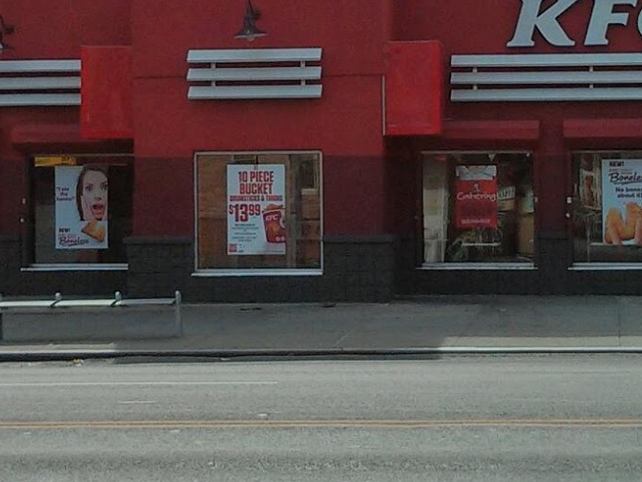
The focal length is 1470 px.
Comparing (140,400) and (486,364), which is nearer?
(140,400)

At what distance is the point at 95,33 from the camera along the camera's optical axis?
78.9 ft

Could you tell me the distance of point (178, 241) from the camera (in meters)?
22.8

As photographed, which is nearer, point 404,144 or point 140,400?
point 140,400

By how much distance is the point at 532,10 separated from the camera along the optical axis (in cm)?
2325

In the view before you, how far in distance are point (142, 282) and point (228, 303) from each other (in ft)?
4.64

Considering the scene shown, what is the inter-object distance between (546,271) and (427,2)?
4716 mm

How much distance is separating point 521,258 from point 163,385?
1008 centimetres

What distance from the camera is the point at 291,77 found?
22477 mm

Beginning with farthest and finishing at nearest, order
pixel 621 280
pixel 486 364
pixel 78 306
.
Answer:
pixel 621 280 → pixel 78 306 → pixel 486 364

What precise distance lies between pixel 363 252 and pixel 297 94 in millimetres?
2611

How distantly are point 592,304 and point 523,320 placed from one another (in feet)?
7.16

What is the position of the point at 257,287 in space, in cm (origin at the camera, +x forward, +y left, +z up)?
(2279, 98, -71)

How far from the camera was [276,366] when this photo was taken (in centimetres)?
1657

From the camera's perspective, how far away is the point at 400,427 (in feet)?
38.5

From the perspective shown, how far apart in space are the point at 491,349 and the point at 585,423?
567 cm

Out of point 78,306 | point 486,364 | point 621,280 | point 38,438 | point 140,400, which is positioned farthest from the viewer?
point 621,280

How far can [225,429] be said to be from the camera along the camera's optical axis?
11861mm

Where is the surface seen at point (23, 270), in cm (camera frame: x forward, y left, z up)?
(2424, 485, -48)

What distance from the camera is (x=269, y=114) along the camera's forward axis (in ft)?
74.4

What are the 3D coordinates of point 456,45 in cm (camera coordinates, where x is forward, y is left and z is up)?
(2354, -218, 314)

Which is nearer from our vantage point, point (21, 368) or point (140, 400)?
point (140, 400)

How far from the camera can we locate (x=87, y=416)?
1266 cm
